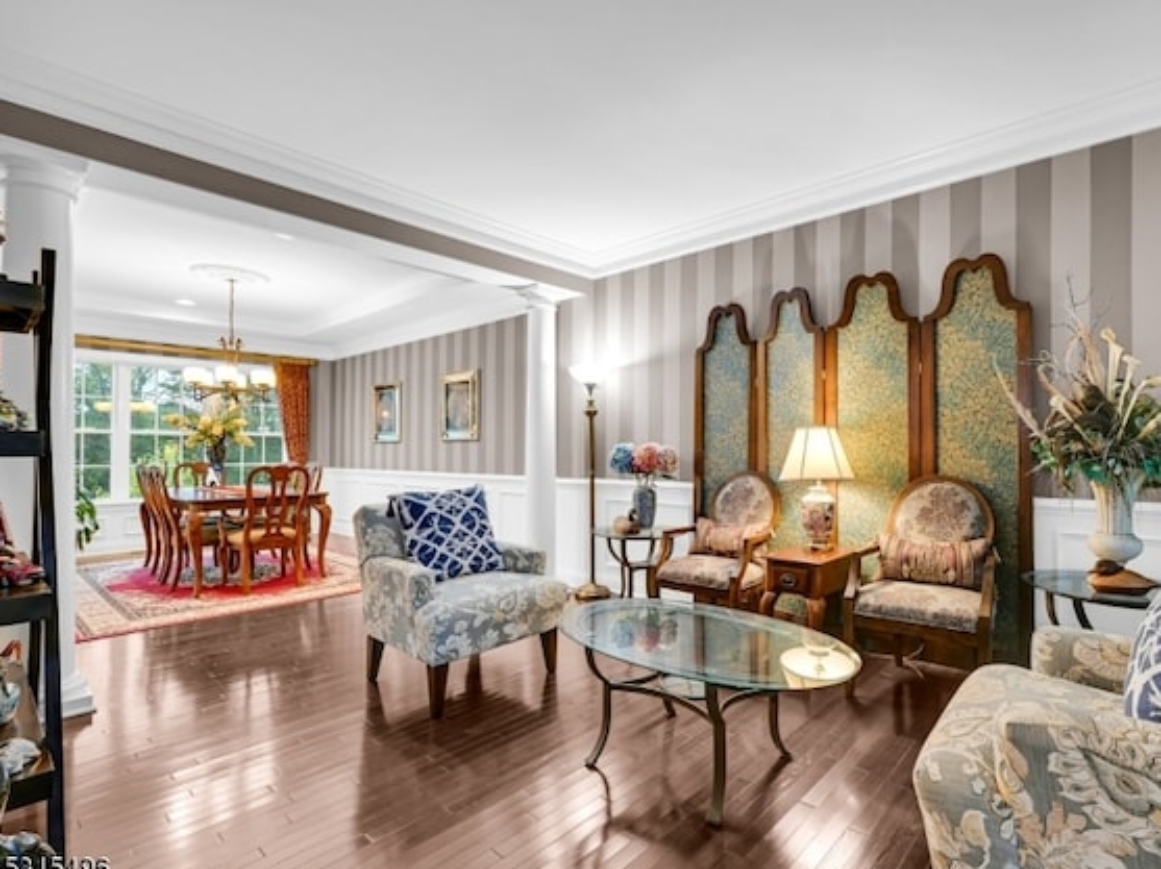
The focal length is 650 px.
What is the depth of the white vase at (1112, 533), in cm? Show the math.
Opposite edges: (1112, 483), (1113, 573)
Real size ~ 35.2 cm
Apparent size = sqrt((1113 - 1112)**2 + (573 - 483)**2) = 90 px
Depth = focal length * real size / apparent size = 650 * 35.2 / 90 = 254.2 cm
